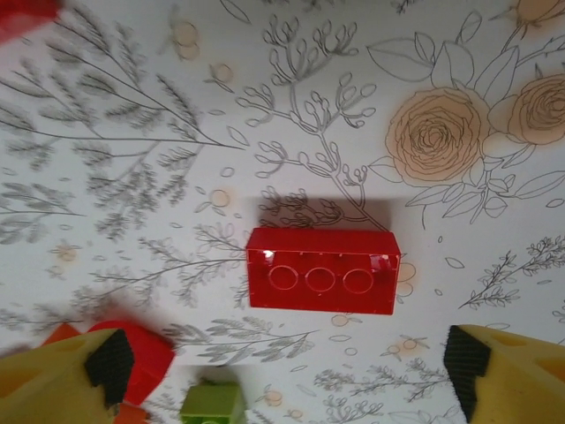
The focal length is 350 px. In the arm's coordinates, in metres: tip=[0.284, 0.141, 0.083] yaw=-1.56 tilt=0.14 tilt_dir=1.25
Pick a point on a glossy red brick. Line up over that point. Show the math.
Glossy red brick: pixel (322, 281)
Going straight down, the gripper lands at: (304, 247)
Offset right in the image ~ 0.008 m
Offset up in the image ~ -0.017 m
Image right, in the arm's axes = (cos(yaw), sin(yaw)) = (cos(-1.56), sin(-1.56)) = (0.011, -1.000)
Image up, in the arm's axes = (-sin(yaw), cos(yaw)) = (1.000, 0.011)
Move = offset right * image right + offset up * image up = 0.008 * (0.011, -1.000) + (-0.017) * (1.000, 0.011) = (-0.017, -0.008) m
Target = tip + move = (0.284, 0.141) + (-0.017, -0.008) = (0.267, 0.133) m
Distance to move = sqrt((-0.017)**2 + (-0.008)**2) = 0.019 m
Lined up to begin with (within 0.02 m)? 0.019 < 0.02, so yes
